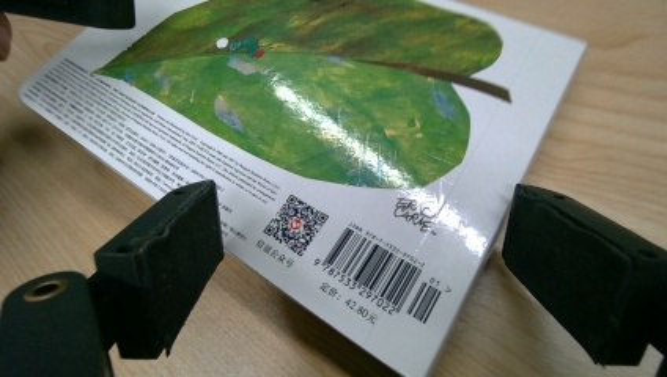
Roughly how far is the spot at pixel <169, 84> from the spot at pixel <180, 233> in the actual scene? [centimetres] 7.6
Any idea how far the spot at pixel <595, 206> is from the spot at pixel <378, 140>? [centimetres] 7.2
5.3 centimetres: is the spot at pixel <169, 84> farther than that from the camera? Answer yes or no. yes
